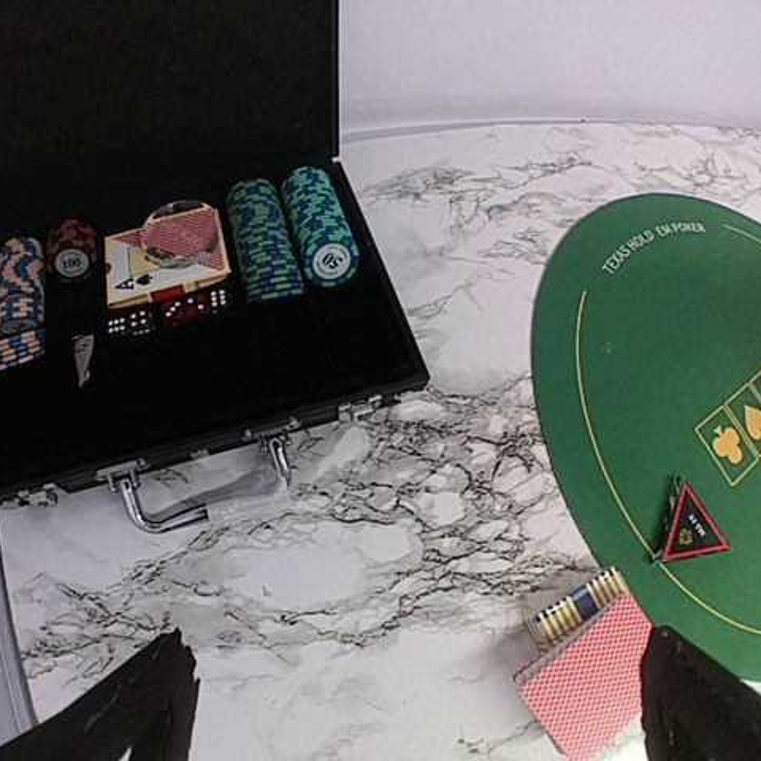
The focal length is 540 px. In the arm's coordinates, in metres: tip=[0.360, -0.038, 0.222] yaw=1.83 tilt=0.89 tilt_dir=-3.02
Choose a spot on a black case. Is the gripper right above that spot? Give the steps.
Black case: pixel (103, 111)
Spot straight below the gripper: (358, 643)
Offset right in the image ≈ -0.198 m
Offset up in the image ≈ 0.313 m
Image right, in the arm's axes = (cos(yaw), sin(yaw)) = (cos(1.83), sin(1.83)) = (-0.256, 0.967)
Image up, in the arm's axes = (-sin(yaw), cos(yaw)) = (-0.967, -0.256)
Move = offset right * image right + offset up * image up = -0.198 * (-0.256, 0.967) + 0.313 * (-0.967, -0.256) = (-0.252, -0.272) m
Goal = tip + move = (0.360, -0.038) + (-0.252, -0.272) = (0.108, -0.310) m
Distance to move = sqrt((-0.252)^2 + (-0.272)^2) = 0.371 m
Lined up (within 0.02 m)? 0.371 >= 0.02, so no
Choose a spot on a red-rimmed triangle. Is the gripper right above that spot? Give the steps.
Red-rimmed triangle: pixel (695, 538)
Spot straight below the gripper: (358, 643)
Offset right in the image ≈ 0.231 m
Offset up in the image ≈ 0.056 m
Image right, in the arm's axes = (cos(yaw), sin(yaw)) = (cos(1.83), sin(1.83)) = (-0.256, 0.967)
Image up, in the arm's axes = (-sin(yaw), cos(yaw)) = (-0.967, -0.256)
Move = offset right * image right + offset up * image up = 0.231 * (-0.256, 0.967) + 0.056 * (-0.967, -0.256) = (-0.113, 0.209) m
Goal = tip + move = (0.360, -0.038) + (-0.113, 0.209) = (0.247, 0.171) m
Distance to move = sqrt((-0.113)^2 + 0.209^2) = 0.238 m
Lined up (within 0.02 m)? 0.238 >= 0.02, so no
